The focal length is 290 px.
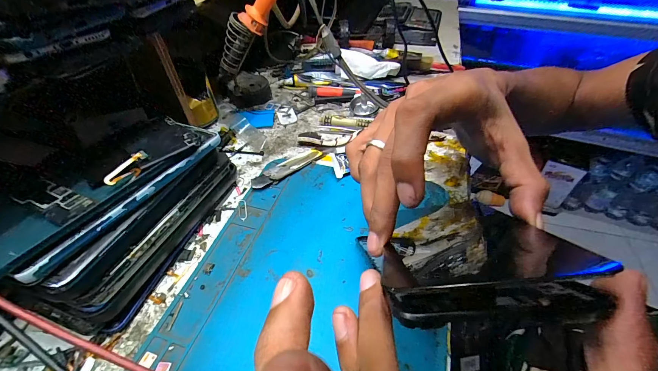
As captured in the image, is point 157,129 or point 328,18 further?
point 328,18

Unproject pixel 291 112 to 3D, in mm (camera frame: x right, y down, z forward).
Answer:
(-54, -104, 409)

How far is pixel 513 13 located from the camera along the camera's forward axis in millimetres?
858

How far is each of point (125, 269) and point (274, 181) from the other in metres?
0.150

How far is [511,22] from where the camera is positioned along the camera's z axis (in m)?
0.866

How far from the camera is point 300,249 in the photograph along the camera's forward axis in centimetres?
24.9

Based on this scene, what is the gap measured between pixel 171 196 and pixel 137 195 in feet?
0.097

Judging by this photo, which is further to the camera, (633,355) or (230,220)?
(230,220)

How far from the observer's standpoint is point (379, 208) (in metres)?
0.150

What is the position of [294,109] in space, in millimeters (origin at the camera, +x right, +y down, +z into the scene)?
(-50, -111, 417)

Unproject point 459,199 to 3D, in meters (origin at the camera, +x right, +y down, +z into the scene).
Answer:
(0.129, 0.014, 0.282)

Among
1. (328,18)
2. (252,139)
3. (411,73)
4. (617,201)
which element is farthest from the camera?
(617,201)

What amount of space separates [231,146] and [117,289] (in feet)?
0.681

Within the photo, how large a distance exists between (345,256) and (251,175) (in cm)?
14.8

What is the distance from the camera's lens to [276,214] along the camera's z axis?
27.8 cm

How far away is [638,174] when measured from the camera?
3.798 ft

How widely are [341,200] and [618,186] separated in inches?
60.27

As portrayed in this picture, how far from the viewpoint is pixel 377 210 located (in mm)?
150

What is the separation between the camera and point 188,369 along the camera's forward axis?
18.8 centimetres

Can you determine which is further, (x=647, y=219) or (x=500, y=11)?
(x=647, y=219)

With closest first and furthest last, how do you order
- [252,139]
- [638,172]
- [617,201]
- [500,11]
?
[252,139]
[500,11]
[638,172]
[617,201]

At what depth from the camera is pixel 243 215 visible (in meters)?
0.278

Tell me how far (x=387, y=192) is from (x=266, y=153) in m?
0.231
